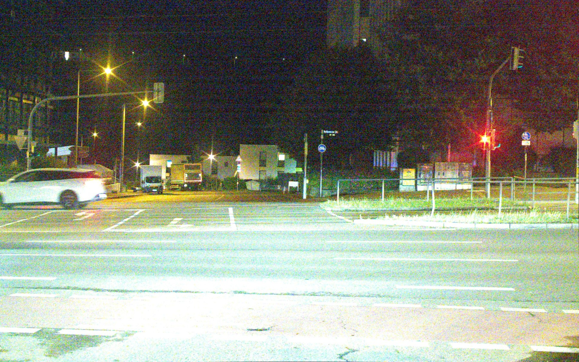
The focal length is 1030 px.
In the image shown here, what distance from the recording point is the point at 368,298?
12.6 m

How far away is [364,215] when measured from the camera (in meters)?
30.3

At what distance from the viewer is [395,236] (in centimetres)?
2145

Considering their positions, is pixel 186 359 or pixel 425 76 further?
pixel 425 76

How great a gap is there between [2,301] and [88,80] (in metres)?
58.0

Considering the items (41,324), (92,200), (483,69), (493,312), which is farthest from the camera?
(483,69)

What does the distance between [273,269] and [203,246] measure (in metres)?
3.97

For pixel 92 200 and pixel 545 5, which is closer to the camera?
pixel 92 200

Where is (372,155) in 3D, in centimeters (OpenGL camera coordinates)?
(589, 149, -7132)

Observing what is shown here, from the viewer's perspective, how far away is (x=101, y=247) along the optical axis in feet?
62.0

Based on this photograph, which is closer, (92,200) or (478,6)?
(92,200)

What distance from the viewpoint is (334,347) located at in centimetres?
906

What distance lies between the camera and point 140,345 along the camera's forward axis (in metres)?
8.90

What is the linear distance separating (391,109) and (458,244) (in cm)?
3408

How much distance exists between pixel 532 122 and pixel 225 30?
35.0 metres

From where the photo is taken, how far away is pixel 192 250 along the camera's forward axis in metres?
18.3

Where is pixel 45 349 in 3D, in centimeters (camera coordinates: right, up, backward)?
(-202, -142, -859)

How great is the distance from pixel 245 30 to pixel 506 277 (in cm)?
1784

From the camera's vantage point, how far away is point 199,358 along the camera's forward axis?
8.38 meters

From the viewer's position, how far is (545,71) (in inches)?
2165

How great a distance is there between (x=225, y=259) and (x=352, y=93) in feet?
137

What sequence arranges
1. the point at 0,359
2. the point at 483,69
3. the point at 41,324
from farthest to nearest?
the point at 483,69 > the point at 41,324 > the point at 0,359

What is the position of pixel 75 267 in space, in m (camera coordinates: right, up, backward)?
(-3.20, -1.35, -15.63)
